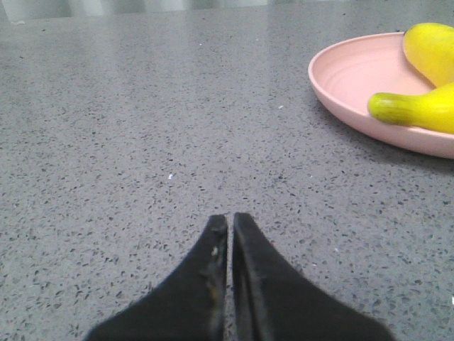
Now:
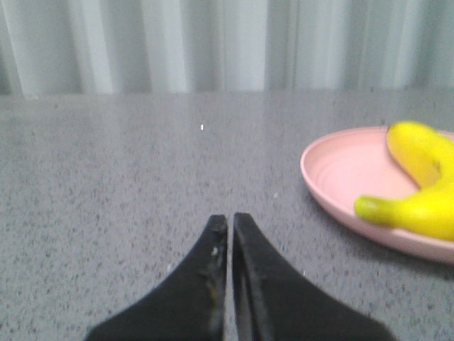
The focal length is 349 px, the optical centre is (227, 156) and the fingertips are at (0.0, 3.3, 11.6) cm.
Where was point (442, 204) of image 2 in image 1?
out of view
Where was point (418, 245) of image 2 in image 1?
[435, 143]
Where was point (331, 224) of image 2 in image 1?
[340, 130]
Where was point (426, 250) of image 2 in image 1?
[443, 148]
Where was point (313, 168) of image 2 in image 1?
[323, 76]
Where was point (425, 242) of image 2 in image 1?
[445, 138]
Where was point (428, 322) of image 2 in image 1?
[443, 216]
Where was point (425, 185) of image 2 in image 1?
[442, 84]
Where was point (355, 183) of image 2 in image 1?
[367, 89]
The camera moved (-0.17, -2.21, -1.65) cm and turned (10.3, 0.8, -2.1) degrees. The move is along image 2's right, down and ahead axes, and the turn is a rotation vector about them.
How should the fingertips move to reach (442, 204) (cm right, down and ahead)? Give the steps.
Match in image 1: out of view, so can't triangulate
Depth by eye ≈ 21.3 cm
Right of the camera ≈ 12.9 cm
Down from the camera ≈ 2.9 cm
Offset = (right, down, depth) - fingertips = (12.9, 2.9, 21.3) - (0.0, 3.3, 11.6) = (12.9, -0.4, 9.7) cm
Between the fingers? no
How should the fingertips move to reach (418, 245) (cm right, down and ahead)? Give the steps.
Match in image 1: (435, 143)
Lens distortion: small
Corrected for the turn = (435, 143) rotated by (-10.3, -0.8, 2.1) degrees = (430, 214)
Disparity in y = 214 - 245 = -31 px
Pixels from centre = 214 - 156 = 58 px
Depth = (focal length * move down - pixels from centre * move ahead) / disparity = (349 * (-2.21) - 58 * (-1.65)) / (-31) = (-771.29 - (-95.7)) / (-31) = -675.59 / (-31) = 21.8 cm
Right of the camera = (x - centre x) * depth / focal length = (418 - 227) * 21.8 / 349 = 11.9 cm
Down from the camera = (y - centre y) * depth / focal length = (245 - 156) * 21.8 / 349 = 5.6 cm
Offset = (right, down, depth) - fingertips = (11.9, 5.6, 21.8) - (0.0, 3.3, 11.6) = (11.9, 2.3, 10.2) cm
Between the fingers? no
